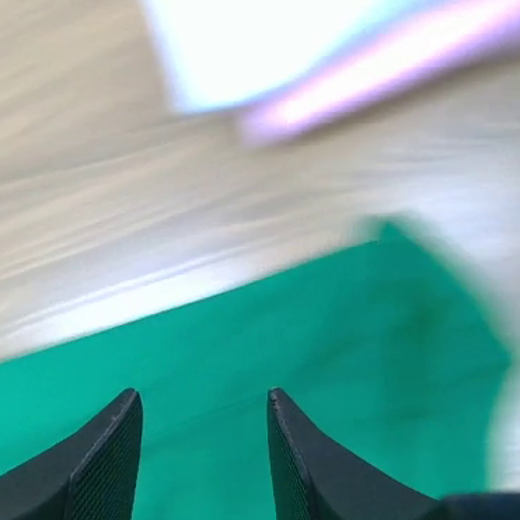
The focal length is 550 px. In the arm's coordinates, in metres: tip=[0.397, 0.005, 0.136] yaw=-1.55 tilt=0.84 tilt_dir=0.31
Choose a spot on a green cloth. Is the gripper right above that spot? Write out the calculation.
Green cloth: at (374, 332)
Going straight down, the gripper lands at: (284, 351)
Error right in the picture ≈ 0.041 m
Error up in the picture ≈ 0.009 m
Picture right, in the arm's axes = (cos(yaw), sin(yaw)) = (cos(-1.55), sin(-1.55)) = (0.021, -1.000)
Picture up, in the arm's axes = (-sin(yaw), cos(yaw)) = (1.000, 0.021)
Move = error right × picture right + error up × picture up = 0.041 × (0.021, -1.000) + 0.009 × (1.000, 0.021) = (0.010, -0.041) m
New position = tip + move = (0.397, 0.005) + (0.010, -0.041) = (0.407, -0.036) m
Length of the move = √(0.010² + (-0.041)²) = 0.042 m
Lined up (within 0.02 m)? 0.042 ≥ 0.02, so no
